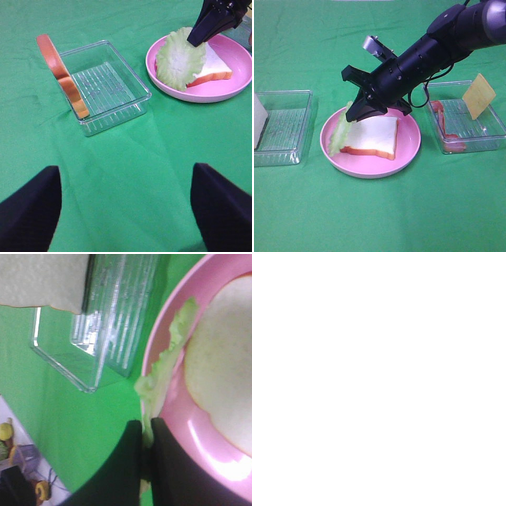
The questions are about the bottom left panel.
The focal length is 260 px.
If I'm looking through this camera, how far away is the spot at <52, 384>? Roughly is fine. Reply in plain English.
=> That's 393 millimeters.
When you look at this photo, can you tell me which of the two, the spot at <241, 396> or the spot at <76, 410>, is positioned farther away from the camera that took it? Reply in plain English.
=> Looks like the spot at <76, 410>.
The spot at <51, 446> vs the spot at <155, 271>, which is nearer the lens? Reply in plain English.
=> Pretty sure it's the spot at <155, 271>.
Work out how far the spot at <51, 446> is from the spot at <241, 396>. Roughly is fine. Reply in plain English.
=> My estimate is 334 millimeters.
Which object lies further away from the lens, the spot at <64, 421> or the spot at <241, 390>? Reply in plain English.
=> Probably the spot at <64, 421>.
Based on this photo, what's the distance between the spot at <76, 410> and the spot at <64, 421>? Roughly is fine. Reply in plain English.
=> Approximately 38 millimeters.
